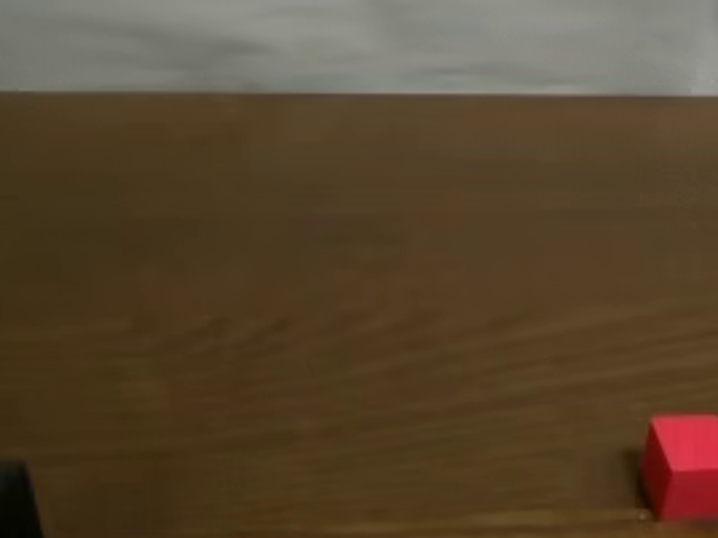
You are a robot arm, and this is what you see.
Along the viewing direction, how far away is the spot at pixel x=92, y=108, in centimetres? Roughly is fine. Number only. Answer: 62
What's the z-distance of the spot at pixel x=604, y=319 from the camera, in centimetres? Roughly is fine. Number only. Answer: 41
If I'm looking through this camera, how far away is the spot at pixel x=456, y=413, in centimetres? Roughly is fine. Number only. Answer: 36
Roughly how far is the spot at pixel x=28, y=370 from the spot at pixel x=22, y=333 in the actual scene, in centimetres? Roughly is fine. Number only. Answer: 3
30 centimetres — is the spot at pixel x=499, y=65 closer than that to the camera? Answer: Nope
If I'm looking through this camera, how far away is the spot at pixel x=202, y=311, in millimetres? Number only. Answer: 422
